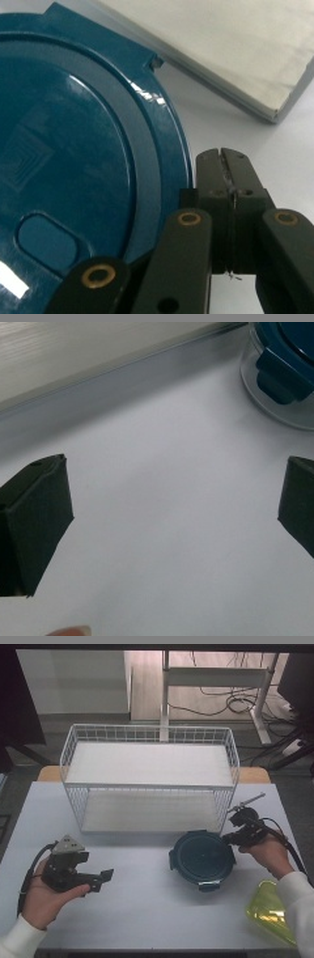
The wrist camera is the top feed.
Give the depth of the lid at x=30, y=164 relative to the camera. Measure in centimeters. The distance from the camera to the lid at x=30, y=164 is 11.0 centimeters.
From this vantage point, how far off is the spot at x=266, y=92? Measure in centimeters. Measured from the camera, the spot at x=266, y=92 is 15.1 centimeters away.
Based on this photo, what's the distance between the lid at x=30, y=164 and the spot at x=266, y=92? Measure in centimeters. Taking depth into account, the lid at x=30, y=164 and the spot at x=266, y=92 are 12.0 centimeters apart.
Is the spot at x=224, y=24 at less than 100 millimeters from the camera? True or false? False
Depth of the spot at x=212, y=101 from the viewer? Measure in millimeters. The spot at x=212, y=101 sits 172 millimeters from the camera.
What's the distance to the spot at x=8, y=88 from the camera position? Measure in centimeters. Relative to the camera, the spot at x=8, y=88 sits at a depth of 11.4 centimeters.
